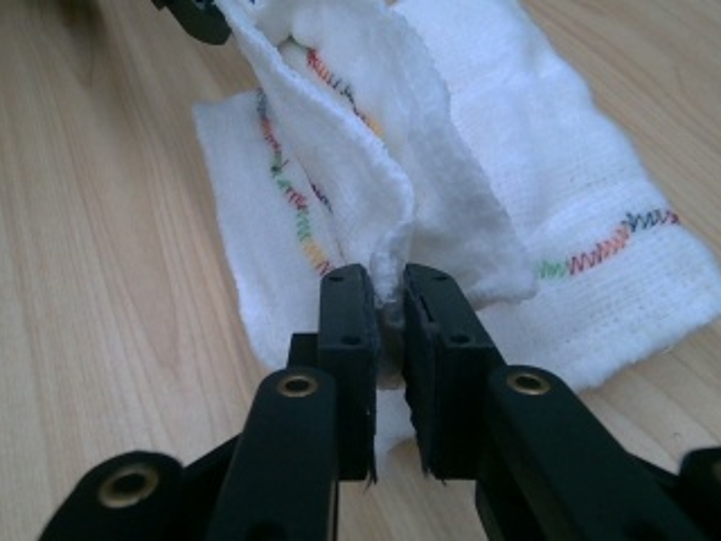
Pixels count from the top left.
depth of pixel (201, 75)
In inches, please. No need to be exact. Don't use digits. eight inches
Range to pixel (451, 37) in inches? No need to be exact. Don't use digits. six inches
How far apart, point to point, are pixel (451, 37) and pixel (710, 52) in inches? No need to be exact. Don't use digits. six inches
Let me check the distance from pixel (291, 228) to pixel (120, 120). In inches, please. No need to be exact. Don't use digits. four inches
How far away does pixel (291, 228) sit from the point where this was shot in inches? No need to be exact. Don't use digits. six inches
Find the real distance, not the image one, between pixel (16, 296) and pixel (201, 75). In inches, please. No need to be exact. Don't use digits. five inches
Along the viewing direction, how far away is pixel (710, 52) in inches? No need to be exact. Don't use digits. nine inches
Compute the depth of pixel (120, 120) in camera coordinates. In inches, please. No need to be exact. Don't use digits. eight inches
